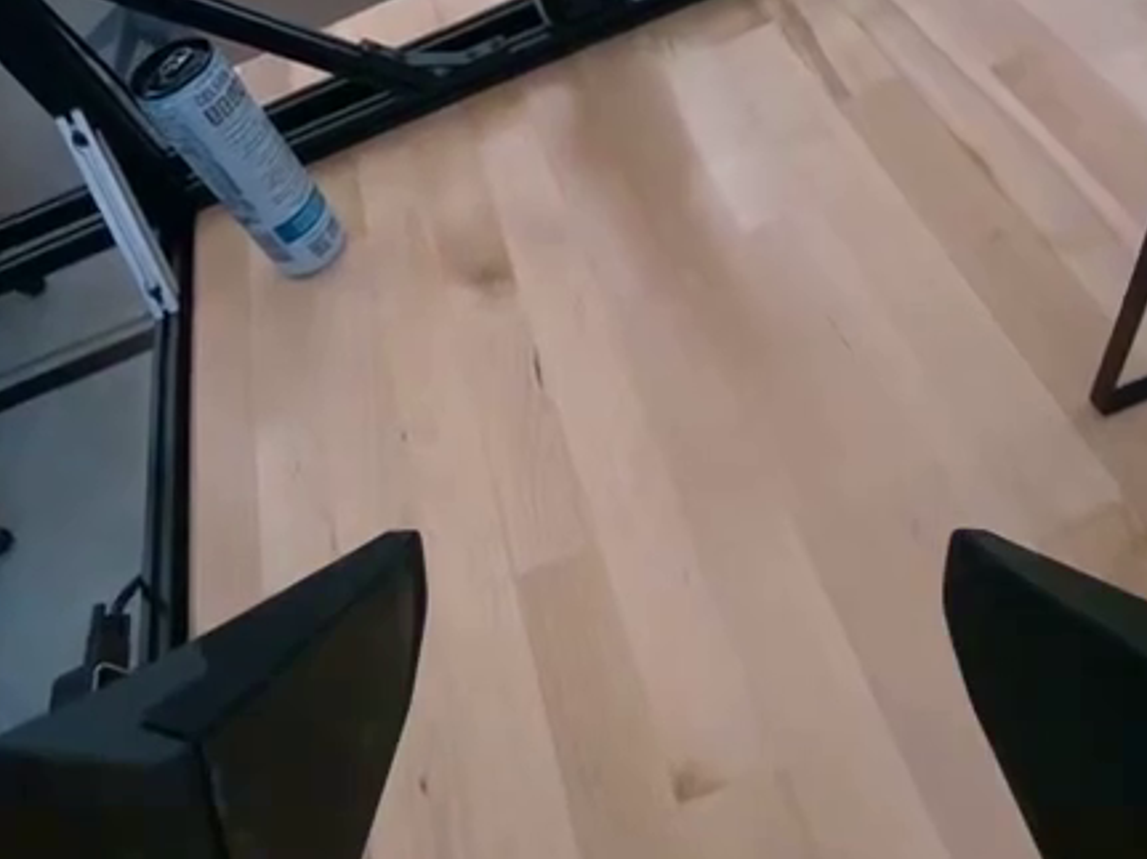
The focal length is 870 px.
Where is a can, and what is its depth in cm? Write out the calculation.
Location: (206, 115)
Endpoints: (206, 183), (277, 131)
Apparent size = √((277 - 206)² + (183 - 131)²) = 88 px
Actual size ≈ 5.4 cm
Depth = focal length · actual size / apparent size = 870 · 5.4 / 88 = 53.4 cm
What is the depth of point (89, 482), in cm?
172.1
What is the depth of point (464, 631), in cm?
43.7
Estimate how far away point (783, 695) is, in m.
0.381
